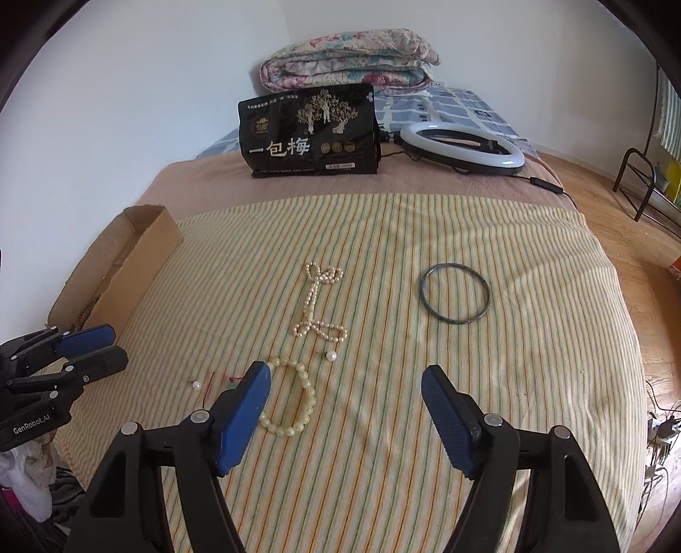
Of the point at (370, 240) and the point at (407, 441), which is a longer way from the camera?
the point at (370, 240)
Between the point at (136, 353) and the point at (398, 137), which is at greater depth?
the point at (398, 137)
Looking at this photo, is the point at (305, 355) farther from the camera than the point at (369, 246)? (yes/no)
no
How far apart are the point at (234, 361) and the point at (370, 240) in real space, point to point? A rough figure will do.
189 millimeters
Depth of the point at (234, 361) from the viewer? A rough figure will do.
219 millimeters
